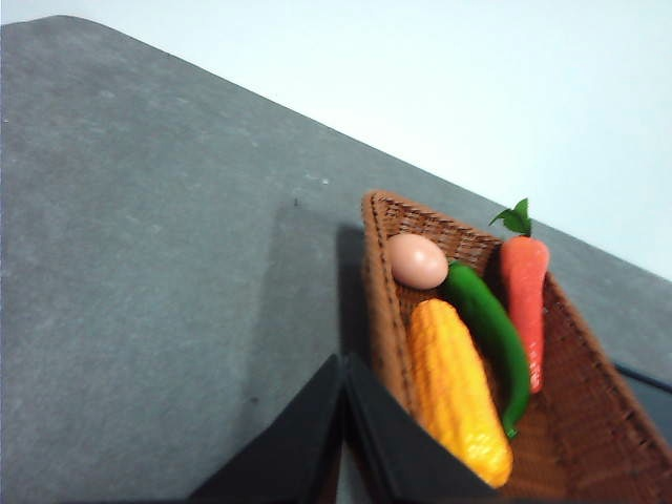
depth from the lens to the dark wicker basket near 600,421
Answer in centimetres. 32.6 centimetres
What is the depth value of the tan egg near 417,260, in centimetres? 40.0 centimetres
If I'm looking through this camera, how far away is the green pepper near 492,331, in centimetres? 38.0 centimetres
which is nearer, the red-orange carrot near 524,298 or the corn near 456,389 the corn
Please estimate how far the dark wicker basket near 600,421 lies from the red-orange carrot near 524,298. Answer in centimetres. 11.1 centimetres
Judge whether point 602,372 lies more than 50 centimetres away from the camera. no
